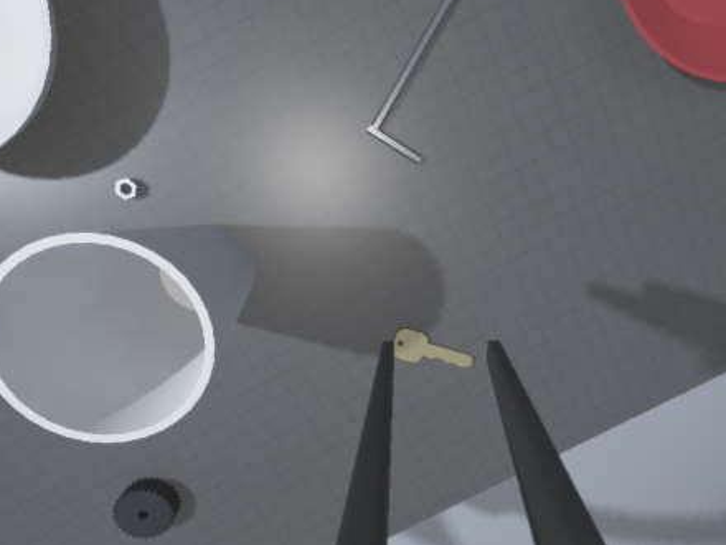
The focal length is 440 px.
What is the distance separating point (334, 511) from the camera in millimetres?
298

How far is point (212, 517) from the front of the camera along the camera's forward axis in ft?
0.981

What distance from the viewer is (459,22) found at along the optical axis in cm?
22.4

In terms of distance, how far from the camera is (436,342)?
268 millimetres

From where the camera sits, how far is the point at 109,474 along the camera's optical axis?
0.957 ft

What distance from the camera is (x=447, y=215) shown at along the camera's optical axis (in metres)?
0.249

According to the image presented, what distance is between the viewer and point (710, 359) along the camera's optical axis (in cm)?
26.9

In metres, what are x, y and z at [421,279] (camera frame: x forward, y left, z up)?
(0.259, -0.037, -0.004)

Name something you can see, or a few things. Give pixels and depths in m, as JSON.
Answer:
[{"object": "nut", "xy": [122, 190], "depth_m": 0.247}, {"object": "hex key", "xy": [406, 75], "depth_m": 0.227}, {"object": "cup", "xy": [113, 326], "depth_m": 0.215}, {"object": "gear", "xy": [147, 507], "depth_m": 0.284}]

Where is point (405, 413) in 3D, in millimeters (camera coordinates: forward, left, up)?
(280, -29, -89)

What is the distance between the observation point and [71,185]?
0.818ft
